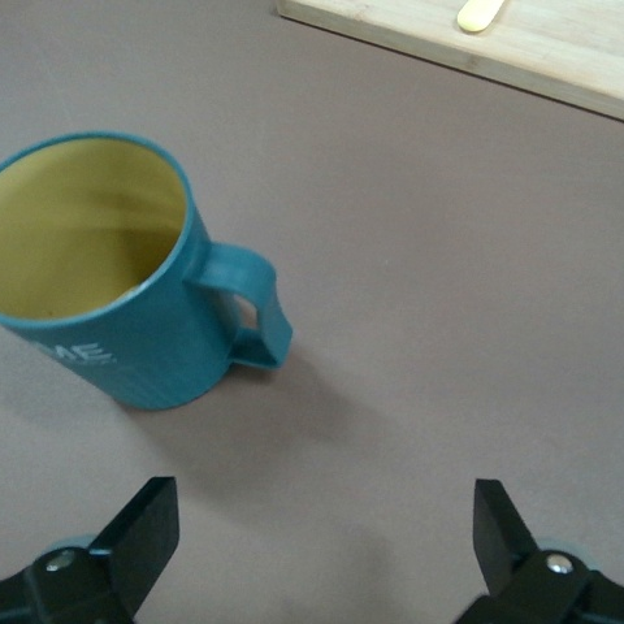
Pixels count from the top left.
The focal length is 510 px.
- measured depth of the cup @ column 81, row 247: 0.220 metres
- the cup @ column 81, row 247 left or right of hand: Left
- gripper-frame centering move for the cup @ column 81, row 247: 0.111 metres left / 0.088 metres up
